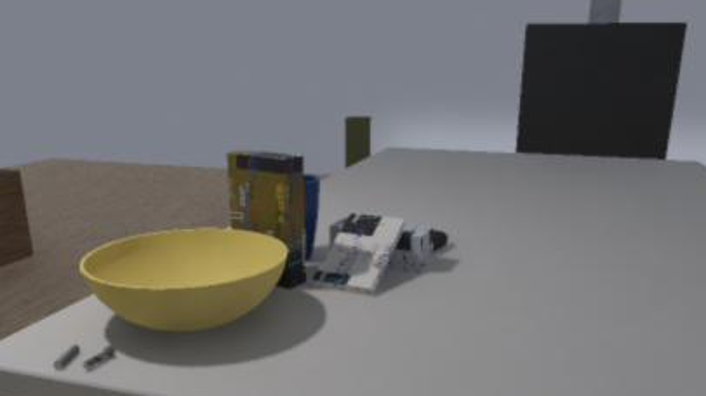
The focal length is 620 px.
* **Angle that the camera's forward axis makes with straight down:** 78°
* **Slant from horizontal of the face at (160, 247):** 69°
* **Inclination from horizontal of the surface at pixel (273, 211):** 90°
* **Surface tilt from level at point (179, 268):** 49°
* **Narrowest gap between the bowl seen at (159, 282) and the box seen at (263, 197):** 1.1 cm
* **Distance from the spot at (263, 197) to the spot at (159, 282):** 13.8 cm
